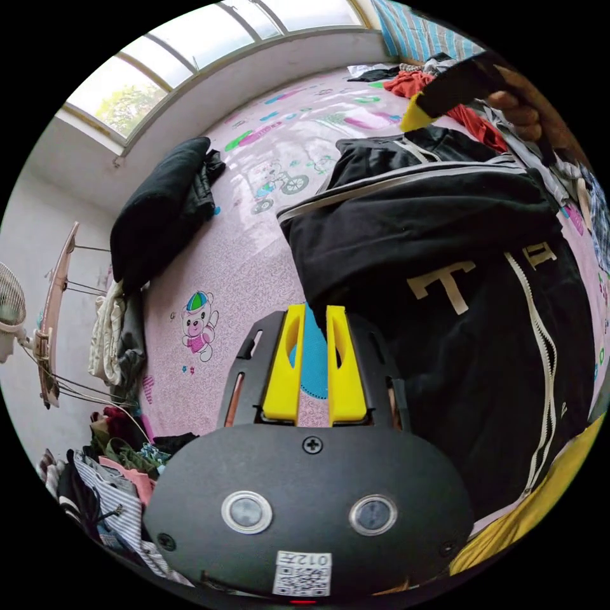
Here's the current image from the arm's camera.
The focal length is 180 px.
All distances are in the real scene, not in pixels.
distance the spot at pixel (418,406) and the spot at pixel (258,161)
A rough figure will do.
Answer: 24 inches
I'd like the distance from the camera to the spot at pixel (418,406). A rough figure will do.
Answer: 6 inches
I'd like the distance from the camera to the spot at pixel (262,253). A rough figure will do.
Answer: 11 inches
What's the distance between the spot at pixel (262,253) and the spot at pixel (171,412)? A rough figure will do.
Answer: 17 inches
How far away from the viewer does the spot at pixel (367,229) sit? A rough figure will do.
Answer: 7 inches
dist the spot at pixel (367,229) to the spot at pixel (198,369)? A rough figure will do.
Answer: 14 inches
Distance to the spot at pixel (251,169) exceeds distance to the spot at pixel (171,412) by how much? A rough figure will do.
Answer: 3 inches
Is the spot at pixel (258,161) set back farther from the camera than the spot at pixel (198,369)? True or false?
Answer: True
